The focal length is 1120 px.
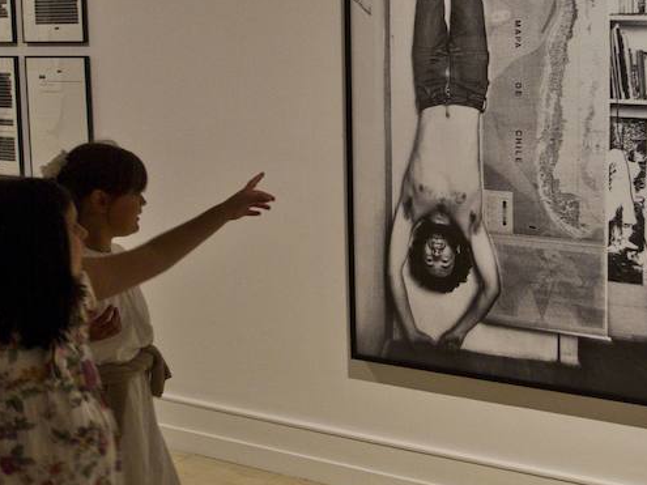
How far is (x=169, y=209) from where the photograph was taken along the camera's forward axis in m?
4.66

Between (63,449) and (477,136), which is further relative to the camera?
(477,136)

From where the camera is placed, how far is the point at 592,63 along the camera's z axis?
3428mm

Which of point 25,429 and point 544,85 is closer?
point 25,429

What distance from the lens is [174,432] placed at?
482 centimetres

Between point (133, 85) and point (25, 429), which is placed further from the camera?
point (133, 85)

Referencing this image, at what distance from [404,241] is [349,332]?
0.45 metres

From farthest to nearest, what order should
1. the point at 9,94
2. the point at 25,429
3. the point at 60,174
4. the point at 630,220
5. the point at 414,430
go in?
the point at 9,94
the point at 414,430
the point at 630,220
the point at 60,174
the point at 25,429

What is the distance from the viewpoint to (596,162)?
3474 millimetres

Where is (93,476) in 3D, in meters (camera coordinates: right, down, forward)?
(-0.42, 0.44, 2.16)

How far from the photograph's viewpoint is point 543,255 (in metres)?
3.64

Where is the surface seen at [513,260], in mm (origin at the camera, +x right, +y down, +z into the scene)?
(635, 61, 3707)

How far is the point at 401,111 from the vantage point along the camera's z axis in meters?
3.87

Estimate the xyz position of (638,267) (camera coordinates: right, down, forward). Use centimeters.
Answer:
(99, 8, 346)

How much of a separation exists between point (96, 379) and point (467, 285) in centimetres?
186

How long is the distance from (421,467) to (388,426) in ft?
0.63

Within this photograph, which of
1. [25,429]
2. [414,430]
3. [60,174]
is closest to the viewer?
[25,429]

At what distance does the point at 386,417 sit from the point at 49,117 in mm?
2020

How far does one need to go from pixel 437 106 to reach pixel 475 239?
47 cm

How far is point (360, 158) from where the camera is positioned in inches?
158

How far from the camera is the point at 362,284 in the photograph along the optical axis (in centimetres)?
409

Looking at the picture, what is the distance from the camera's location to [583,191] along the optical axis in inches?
138

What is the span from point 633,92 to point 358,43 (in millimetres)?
1036
